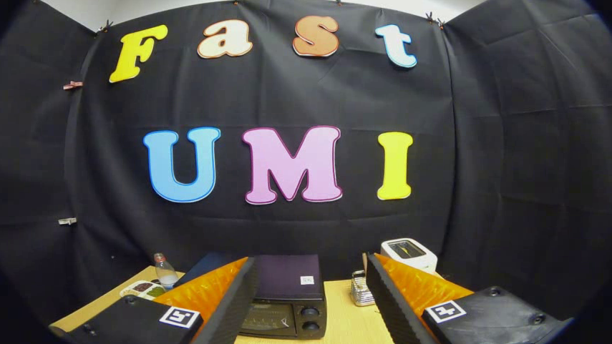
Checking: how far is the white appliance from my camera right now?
In camera coordinates, the white appliance has a depth of 58.6 cm.
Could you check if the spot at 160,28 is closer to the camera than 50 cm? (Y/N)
N
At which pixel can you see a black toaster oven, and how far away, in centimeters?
284,307, 40.6 cm
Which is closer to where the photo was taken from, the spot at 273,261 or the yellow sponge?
I can't find the yellow sponge in this picture.
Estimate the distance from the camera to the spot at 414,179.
The distance between the camera and the spot at 414,179 comes out to 94.0 cm.
